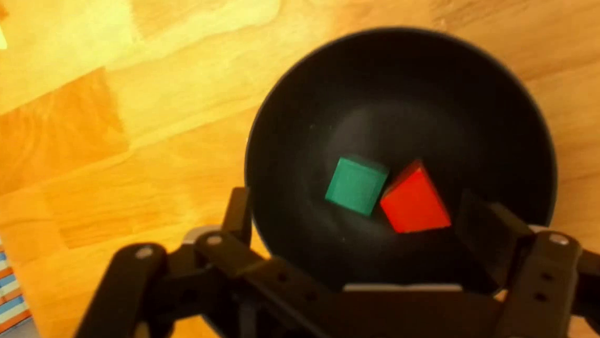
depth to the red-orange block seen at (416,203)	21.9 cm
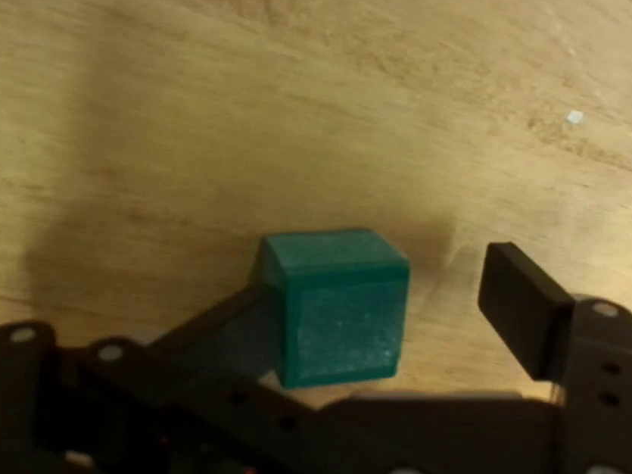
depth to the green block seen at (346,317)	14.0 cm
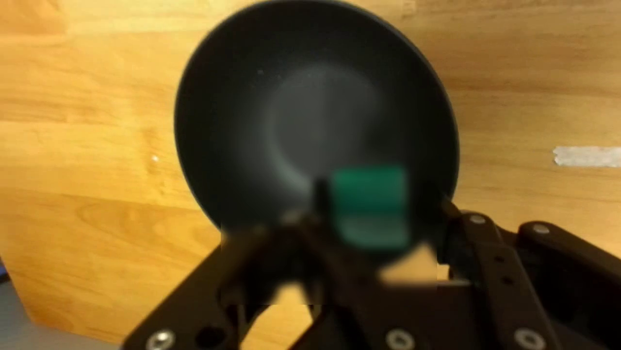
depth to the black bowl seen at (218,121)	25.0 cm
